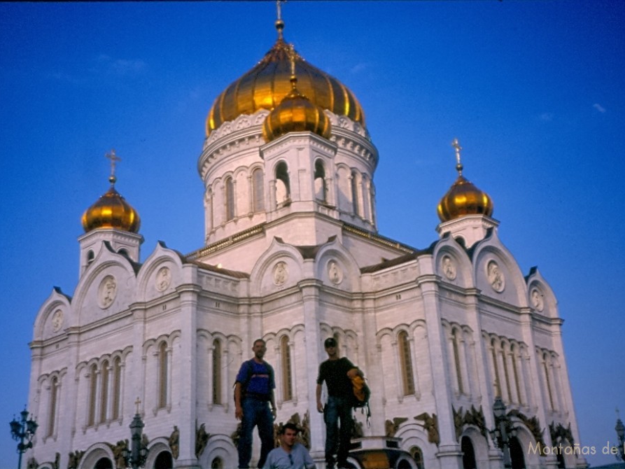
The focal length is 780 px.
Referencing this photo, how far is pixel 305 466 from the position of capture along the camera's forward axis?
9127mm

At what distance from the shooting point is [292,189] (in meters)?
27.6

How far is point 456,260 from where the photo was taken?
89.5 feet

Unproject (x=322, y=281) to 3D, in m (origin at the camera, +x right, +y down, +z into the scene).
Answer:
(0.31, 1.49, 24.97)

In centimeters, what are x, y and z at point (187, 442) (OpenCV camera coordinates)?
(-369, 611, 2298)

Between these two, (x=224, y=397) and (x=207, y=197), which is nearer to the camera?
(x=224, y=397)

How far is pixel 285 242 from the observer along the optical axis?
2681cm

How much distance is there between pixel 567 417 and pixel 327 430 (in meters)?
22.3

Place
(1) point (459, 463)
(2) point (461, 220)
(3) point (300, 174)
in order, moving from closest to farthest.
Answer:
(1) point (459, 463) → (3) point (300, 174) → (2) point (461, 220)

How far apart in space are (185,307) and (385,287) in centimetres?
671

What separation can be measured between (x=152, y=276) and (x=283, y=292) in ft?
15.7

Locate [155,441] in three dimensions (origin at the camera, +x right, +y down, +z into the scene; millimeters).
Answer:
(-4847, 6395, 24148)

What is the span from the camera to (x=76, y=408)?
28074 millimetres

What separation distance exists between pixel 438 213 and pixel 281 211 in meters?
9.79

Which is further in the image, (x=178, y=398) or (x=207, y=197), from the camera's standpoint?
(x=207, y=197)

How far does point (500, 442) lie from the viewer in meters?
20.7

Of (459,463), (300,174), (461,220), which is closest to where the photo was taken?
(459,463)

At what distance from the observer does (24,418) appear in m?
21.4

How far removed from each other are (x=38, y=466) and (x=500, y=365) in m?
17.2

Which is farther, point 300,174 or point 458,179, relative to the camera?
point 458,179

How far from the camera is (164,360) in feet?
83.6

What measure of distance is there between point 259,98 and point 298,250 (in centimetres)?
1027

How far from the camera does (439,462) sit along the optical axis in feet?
75.6
